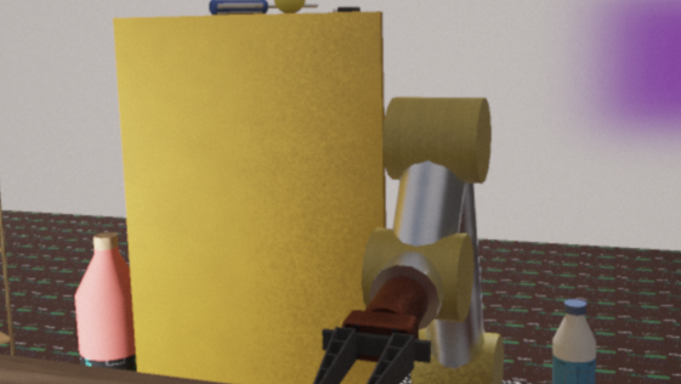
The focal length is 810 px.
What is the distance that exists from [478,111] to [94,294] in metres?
0.564

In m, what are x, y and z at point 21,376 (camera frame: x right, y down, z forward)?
(-0.223, 0.128, 0.573)

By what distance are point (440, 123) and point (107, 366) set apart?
1.849ft

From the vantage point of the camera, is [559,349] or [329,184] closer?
[329,184]

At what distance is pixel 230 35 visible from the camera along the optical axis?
3.009 feet

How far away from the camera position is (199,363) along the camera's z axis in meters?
1.002

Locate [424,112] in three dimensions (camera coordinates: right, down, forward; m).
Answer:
(0.087, -0.083, 0.834)

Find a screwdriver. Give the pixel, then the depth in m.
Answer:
[243,6], 1.044 m

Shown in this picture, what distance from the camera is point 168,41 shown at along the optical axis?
3.017 feet

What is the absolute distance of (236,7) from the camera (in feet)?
3.414

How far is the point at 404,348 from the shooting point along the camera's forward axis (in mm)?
662

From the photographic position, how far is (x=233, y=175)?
95.2 centimetres

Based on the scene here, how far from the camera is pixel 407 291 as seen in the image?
756mm

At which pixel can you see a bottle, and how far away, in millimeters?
[574,370], 1134 millimeters

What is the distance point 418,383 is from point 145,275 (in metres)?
0.356

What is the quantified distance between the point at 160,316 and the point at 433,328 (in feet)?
1.081

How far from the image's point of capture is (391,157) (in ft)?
2.771

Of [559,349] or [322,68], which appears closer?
[322,68]
